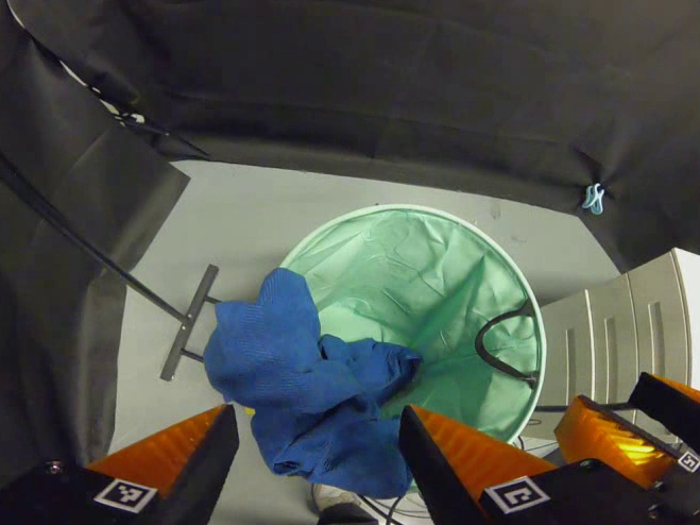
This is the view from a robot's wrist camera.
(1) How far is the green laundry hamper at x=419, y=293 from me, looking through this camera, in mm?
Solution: about 645 mm
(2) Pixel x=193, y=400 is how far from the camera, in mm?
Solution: about 622 mm
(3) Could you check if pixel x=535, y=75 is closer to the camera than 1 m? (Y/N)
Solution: Y
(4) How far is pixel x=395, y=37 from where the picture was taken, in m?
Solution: about 0.574 m
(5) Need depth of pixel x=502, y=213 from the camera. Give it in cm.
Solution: about 113.2 cm
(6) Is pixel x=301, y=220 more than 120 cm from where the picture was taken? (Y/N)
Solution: N
